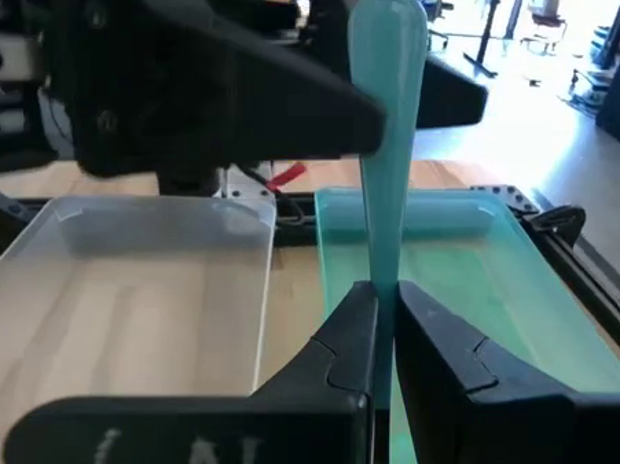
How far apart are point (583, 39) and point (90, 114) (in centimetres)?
495.3

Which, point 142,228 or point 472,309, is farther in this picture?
point 142,228

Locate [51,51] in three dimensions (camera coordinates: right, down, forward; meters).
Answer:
(-0.062, -0.044, 0.113)

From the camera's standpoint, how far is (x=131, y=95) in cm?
11.1

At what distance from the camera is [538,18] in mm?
4149

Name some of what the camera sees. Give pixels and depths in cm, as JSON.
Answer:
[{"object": "green tray", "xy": [491, 287], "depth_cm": 40.8}, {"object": "teal-handled fork", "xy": [386, 136], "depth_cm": 9.6}]

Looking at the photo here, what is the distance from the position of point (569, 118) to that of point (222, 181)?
3612 mm

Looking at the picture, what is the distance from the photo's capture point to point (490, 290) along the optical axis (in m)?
0.41

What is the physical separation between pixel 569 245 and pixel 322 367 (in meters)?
0.53

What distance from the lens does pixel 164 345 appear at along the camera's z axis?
0.35 meters

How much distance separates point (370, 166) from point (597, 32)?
4825 mm

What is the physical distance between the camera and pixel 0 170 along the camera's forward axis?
12.5 centimetres

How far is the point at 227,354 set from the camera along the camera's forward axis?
0.35 m

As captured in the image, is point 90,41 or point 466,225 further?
point 466,225

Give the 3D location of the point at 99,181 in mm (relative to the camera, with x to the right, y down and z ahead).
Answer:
(-244, -59, 546)

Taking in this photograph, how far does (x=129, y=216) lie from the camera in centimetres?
41.7

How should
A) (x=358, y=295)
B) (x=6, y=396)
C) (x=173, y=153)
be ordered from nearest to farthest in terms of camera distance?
(x=358, y=295) < (x=173, y=153) < (x=6, y=396)

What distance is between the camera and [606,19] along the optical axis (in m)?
3.64
